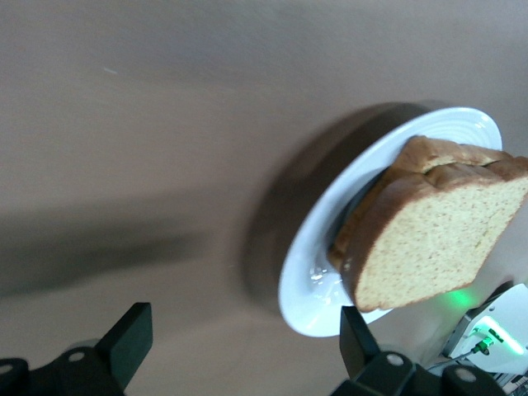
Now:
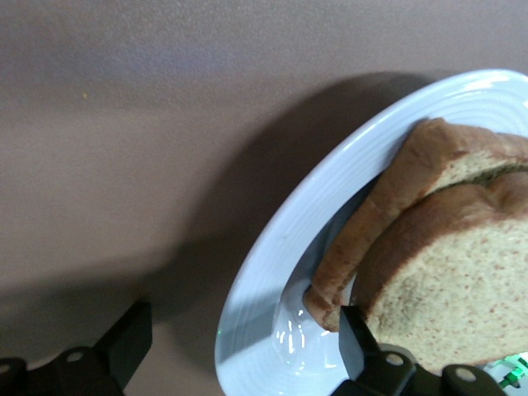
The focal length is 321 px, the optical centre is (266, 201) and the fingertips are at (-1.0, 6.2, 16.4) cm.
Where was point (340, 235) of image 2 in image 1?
[358, 207]
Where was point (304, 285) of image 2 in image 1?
[328, 244]
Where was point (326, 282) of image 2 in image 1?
[345, 239]
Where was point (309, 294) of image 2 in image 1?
[332, 249]
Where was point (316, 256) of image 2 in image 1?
[339, 223]
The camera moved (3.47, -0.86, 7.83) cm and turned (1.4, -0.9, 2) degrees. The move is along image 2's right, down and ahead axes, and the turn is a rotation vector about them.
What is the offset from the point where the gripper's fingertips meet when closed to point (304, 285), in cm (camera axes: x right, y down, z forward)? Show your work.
Same point in image 1: (328, 244)
Lens distortion: small
Without the rotation = (328, 244) rotated by (-1.4, 0.9, -2) degrees = (335, 250)
Parallax in y = 250 - 285 = -35 px
Pixels from centre = 250 - 201 = 49 px
Depth = (focal length * move down - pixels from centre * move ahead) / parallax = (321 * (-0.86) - 49 * 7.83) / (-35) = (-276.06 - 383.67) / (-35) = -659.73 / (-35) = 18.8 cm
Right of the camera = (x - centre x) * depth / focal length = (304 - 266) * 18.8 / 321 = 2.2 cm
Down from the camera = (y - centre y) * depth / focal length = (285 - 201) * 18.8 / 321 = 4.9 cm
Offset = (right, down, depth) - fingertips = (2.2, 4.9, 18.8) - (-1.0, 6.2, 16.4) = (3.2, -1.3, 2.4) cm
If I closed now, would that point be between the fingertips? no
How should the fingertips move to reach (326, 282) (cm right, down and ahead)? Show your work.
Same point in image 1: (345, 239)
Lens distortion: small
Without the rotation = (345, 239) rotated by (-1.4, 0.9, -2) degrees = (352, 244)
Parallax in y = 244 - 282 = -38 px
Pixels from centre = 244 - 201 = 43 px
Depth = (focal length * move down - pixels from centre * move ahead) / parallax = (321 * (-0.86) - 43 * 7.83) / (-38) = (-276.06 - 336.69) / (-38) = -612.75 / (-38) = 16.1 cm
Right of the camera = (x - centre x) * depth / focal length = (326 - 266) * 16.1 / 321 = 3.0 cm
Down from the camera = (y - centre y) * depth / focal length = (282 - 201) * 16.1 / 321 = 4.1 cm
Offset = (right, down, depth) - fingertips = (3.0, 4.1, 16.1) - (-1.0, 6.2, 16.4) = (4.0, -2.1, -0.3) cm
If I closed now, would that point be between the fingertips? no
